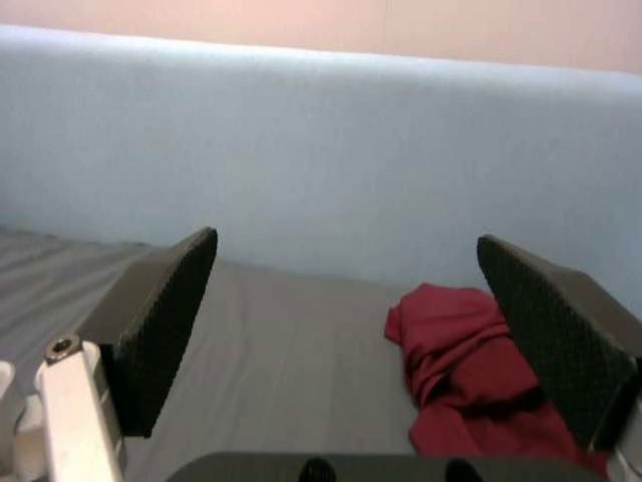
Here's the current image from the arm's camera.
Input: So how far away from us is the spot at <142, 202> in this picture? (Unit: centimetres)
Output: Around 55.1 centimetres.
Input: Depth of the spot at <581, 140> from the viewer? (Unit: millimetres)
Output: Around 435 millimetres.
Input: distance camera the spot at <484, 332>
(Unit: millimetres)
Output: Around 412 millimetres.
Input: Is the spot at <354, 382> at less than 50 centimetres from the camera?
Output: Yep.
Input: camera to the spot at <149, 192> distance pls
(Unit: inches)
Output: Around 21.4 inches.
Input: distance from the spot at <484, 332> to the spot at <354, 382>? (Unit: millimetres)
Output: Around 172 millimetres.
